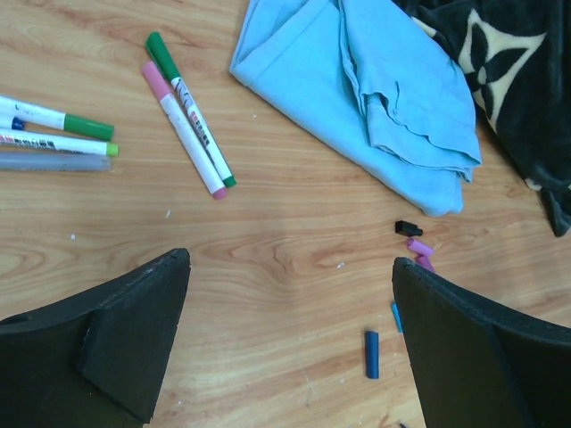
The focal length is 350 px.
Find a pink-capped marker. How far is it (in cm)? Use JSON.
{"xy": [159, 86], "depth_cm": 27.8}
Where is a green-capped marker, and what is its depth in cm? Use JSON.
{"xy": [157, 49], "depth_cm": 28.2}
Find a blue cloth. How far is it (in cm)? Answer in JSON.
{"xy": [350, 69], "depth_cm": 35.5}
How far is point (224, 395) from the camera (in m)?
0.256
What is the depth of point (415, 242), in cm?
38.2
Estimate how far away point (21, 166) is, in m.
0.219
